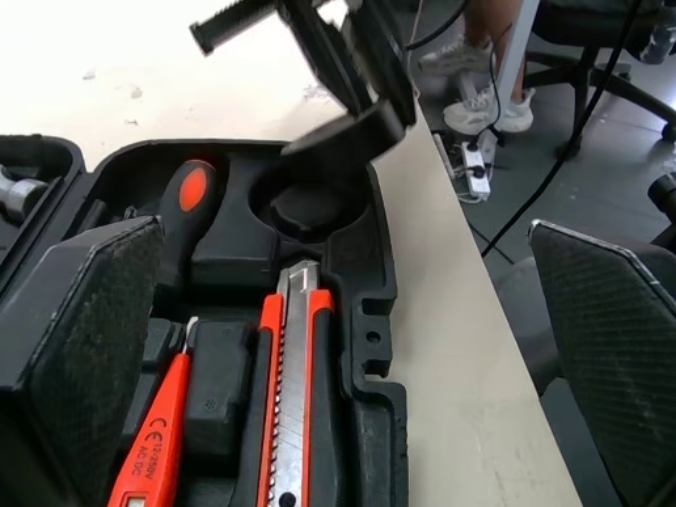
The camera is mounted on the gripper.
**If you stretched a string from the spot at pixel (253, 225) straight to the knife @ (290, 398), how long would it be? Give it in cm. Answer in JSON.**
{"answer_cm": 9.0}

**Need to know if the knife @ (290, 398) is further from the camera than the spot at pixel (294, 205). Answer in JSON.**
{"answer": false}

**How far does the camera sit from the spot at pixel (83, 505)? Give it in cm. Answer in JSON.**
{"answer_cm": 6.5}

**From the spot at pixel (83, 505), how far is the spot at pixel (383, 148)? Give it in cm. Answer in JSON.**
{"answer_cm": 18.8}

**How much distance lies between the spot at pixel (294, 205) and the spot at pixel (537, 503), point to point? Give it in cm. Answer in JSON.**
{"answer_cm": 16.2}

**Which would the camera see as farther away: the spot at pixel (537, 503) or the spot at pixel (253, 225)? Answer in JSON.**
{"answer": "spot at pixel (253, 225)"}

